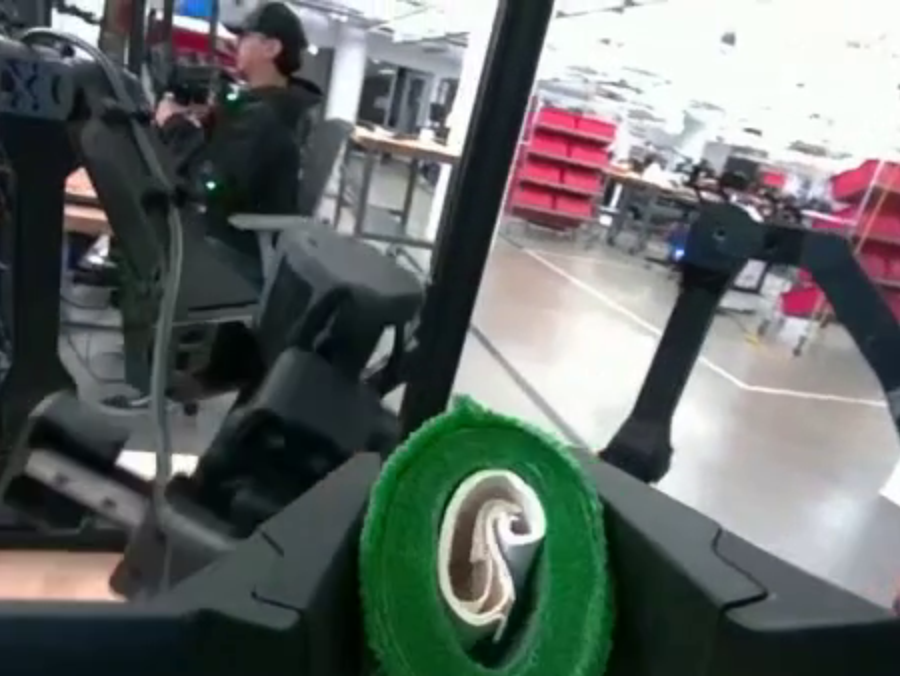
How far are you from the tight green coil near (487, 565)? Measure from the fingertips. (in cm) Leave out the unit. 2.7
